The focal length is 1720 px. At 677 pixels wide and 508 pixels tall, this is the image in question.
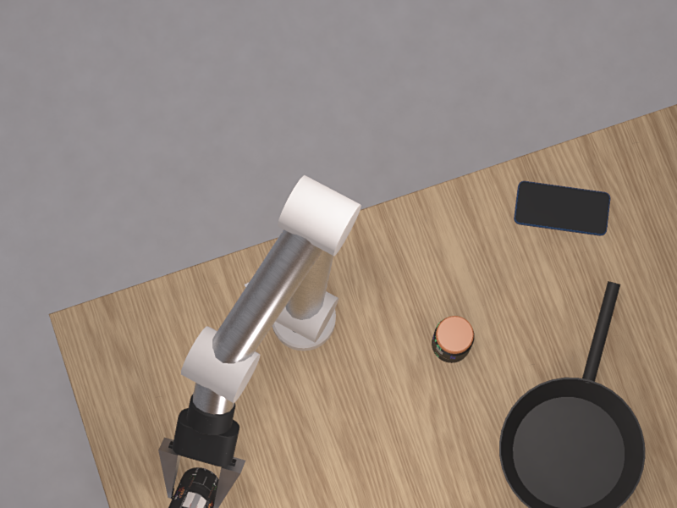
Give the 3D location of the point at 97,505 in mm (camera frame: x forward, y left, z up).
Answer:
(3634, 509, -532)

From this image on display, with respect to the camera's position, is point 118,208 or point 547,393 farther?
point 118,208

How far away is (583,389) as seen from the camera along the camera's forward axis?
2.859 meters

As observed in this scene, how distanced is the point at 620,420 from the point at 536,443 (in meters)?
0.145

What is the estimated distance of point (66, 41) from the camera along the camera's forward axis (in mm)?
3860

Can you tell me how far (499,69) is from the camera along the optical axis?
3.850 metres

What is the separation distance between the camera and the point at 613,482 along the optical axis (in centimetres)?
284.6

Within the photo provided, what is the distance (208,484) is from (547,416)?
0.579 meters

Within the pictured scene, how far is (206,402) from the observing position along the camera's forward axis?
258.1 cm

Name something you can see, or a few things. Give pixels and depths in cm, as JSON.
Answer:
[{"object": "pan", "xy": [574, 437], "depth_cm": 286.2}]

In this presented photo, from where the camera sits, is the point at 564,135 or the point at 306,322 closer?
the point at 306,322

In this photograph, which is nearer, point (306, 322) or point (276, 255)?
point (276, 255)

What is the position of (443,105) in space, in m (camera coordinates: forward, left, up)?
(3.831, -0.233, 0.331)

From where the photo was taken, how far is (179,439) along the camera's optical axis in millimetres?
2635

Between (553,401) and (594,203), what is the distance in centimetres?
34.9

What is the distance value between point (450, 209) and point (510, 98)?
0.944 metres

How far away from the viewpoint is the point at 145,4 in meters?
3.880

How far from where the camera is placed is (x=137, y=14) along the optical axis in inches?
152.55
